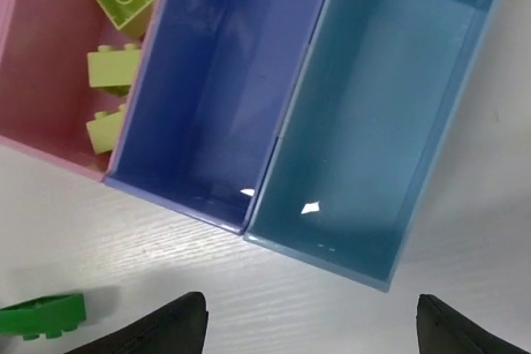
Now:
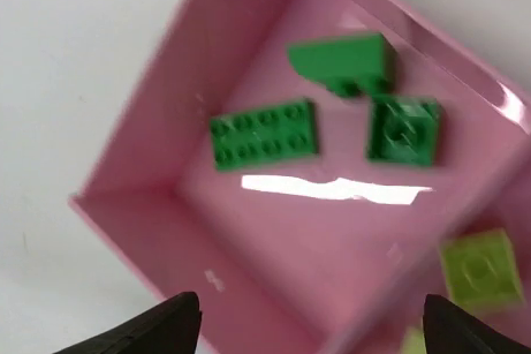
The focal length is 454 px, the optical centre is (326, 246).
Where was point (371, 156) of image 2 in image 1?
out of view
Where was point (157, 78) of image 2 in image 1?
out of view
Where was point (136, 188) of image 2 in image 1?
out of view
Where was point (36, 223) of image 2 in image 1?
out of view
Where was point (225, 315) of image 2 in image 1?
out of view
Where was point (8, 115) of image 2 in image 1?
out of view
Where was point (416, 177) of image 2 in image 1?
out of view
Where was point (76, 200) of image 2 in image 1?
out of view
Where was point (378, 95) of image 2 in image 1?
out of view
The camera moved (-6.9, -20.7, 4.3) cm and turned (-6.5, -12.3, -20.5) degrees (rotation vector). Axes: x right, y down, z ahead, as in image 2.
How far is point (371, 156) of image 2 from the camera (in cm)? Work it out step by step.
Match in image 1: out of view, so can't triangulate
Estimated depth ~ 22.0 cm
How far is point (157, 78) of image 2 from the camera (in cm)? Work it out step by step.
Match in image 1: out of view, so can't triangulate
Estimated depth ~ 21.4 cm
